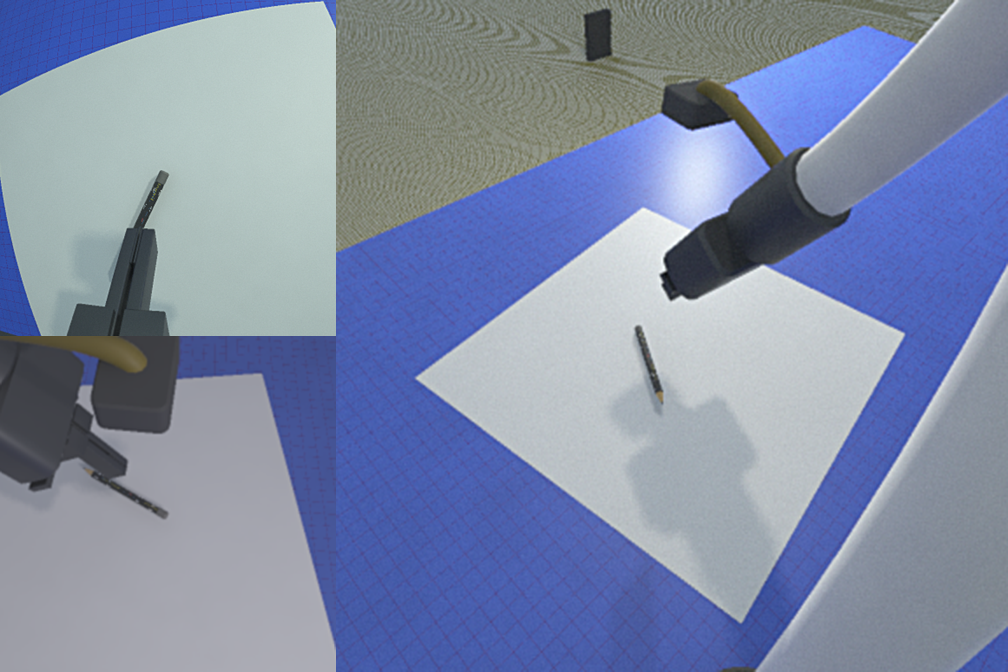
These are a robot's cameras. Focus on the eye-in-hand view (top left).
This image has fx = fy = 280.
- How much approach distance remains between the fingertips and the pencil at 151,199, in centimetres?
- Looks like 7.8 cm.
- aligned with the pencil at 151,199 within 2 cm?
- No.
